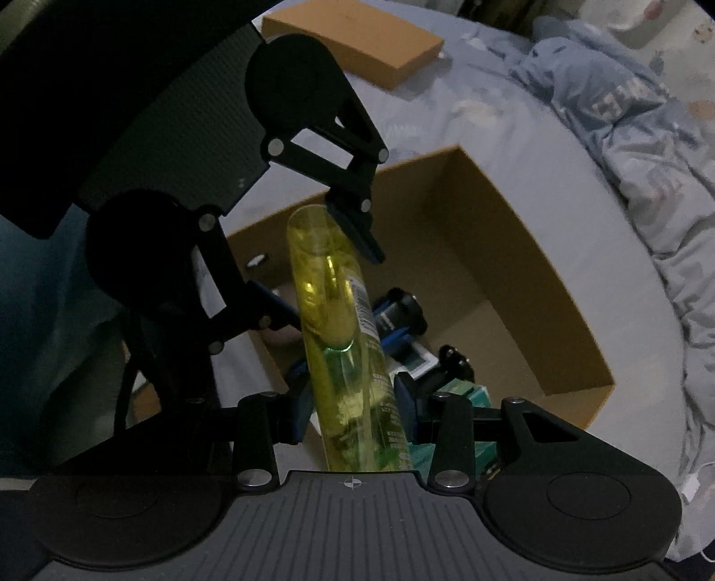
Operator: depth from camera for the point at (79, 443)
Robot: Around 0.232 meters
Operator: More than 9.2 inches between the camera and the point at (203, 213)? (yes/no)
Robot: No
